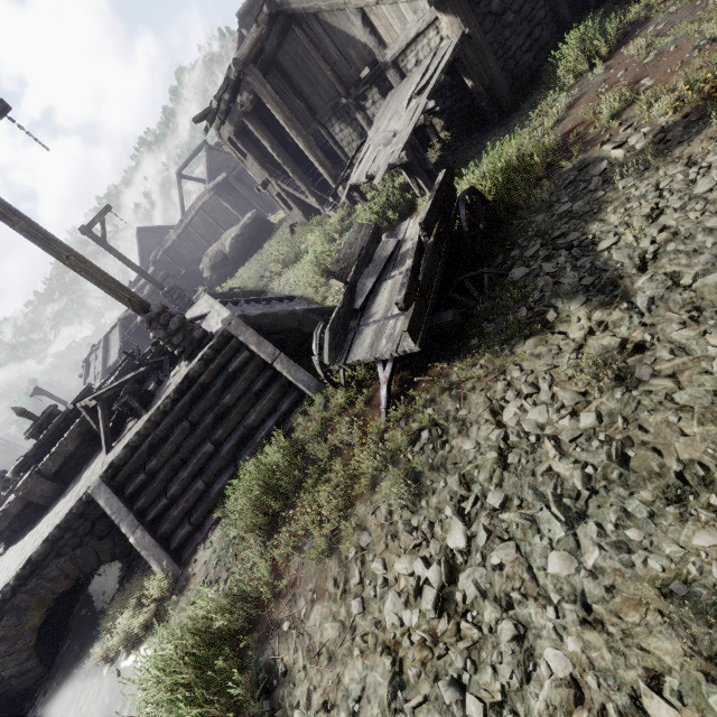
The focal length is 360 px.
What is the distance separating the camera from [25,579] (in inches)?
242

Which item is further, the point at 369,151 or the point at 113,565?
the point at 369,151

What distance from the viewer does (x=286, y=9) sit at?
33.3 feet

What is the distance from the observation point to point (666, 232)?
133 inches

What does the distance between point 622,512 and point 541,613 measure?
834mm

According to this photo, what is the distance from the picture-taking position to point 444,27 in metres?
7.73

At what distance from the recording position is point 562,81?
22.9ft

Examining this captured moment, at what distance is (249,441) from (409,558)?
156 inches

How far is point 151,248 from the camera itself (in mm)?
40688

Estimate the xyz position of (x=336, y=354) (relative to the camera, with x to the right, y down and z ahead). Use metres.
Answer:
(-0.31, -0.06, 5.08)

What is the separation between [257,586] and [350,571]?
150 centimetres

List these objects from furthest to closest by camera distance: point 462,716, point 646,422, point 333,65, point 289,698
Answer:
point 333,65
point 289,698
point 646,422
point 462,716

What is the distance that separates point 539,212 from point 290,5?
10150 mm

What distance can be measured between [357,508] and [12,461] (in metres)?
77.4

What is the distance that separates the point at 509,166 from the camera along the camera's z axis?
5598 mm

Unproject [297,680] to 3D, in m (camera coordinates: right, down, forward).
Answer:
(-0.54, 2.85, 3.17)

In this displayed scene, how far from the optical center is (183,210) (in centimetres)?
3381

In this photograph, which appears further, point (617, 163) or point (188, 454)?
point (188, 454)

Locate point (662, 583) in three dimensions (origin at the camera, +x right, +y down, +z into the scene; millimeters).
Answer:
(1712, 1264, 2018)

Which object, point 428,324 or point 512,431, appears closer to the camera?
point 512,431

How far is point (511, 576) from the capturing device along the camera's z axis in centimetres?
254

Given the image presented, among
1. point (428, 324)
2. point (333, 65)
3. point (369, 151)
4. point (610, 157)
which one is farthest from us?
point (333, 65)

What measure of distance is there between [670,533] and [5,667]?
999cm
